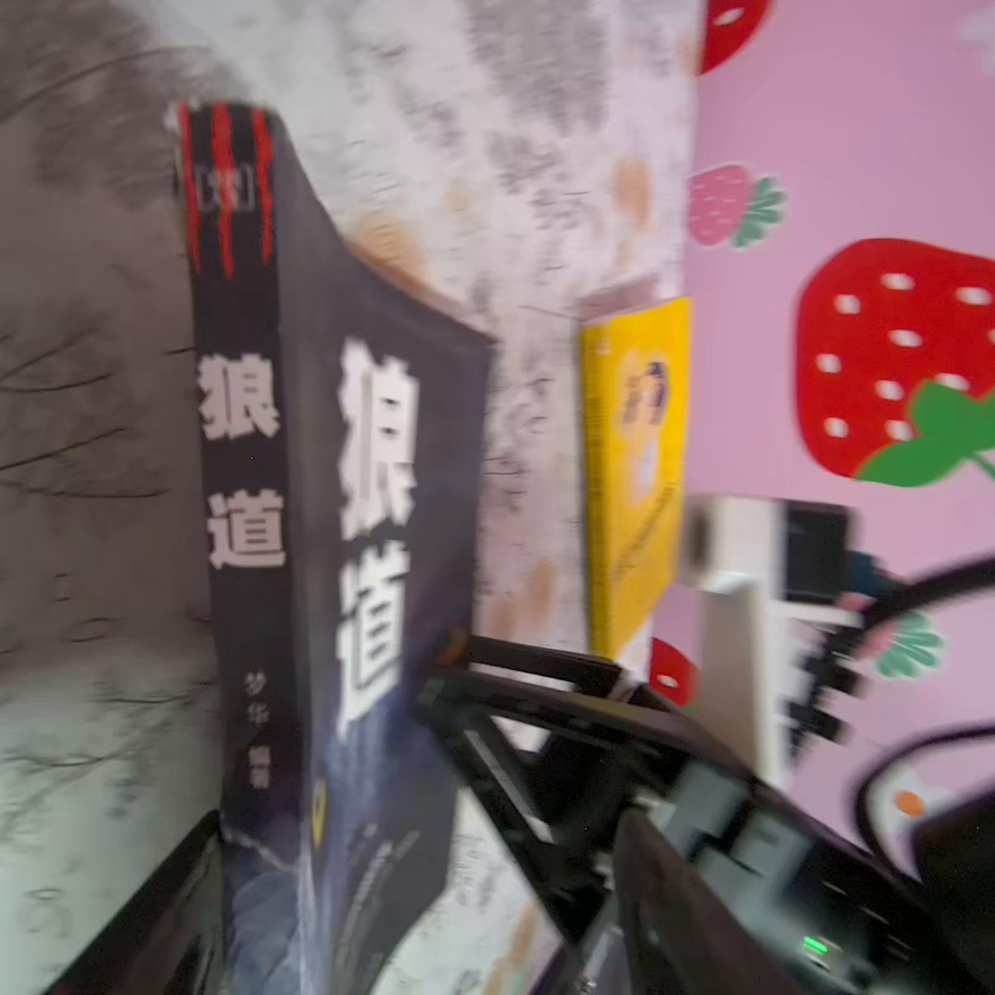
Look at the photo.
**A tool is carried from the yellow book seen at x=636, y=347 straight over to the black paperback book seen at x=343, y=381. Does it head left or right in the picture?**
left

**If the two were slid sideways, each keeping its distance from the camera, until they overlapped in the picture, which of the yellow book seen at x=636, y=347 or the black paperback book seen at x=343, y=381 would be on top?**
the black paperback book

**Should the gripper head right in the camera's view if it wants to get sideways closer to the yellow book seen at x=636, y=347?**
yes

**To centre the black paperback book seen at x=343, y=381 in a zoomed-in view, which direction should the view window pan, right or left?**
left

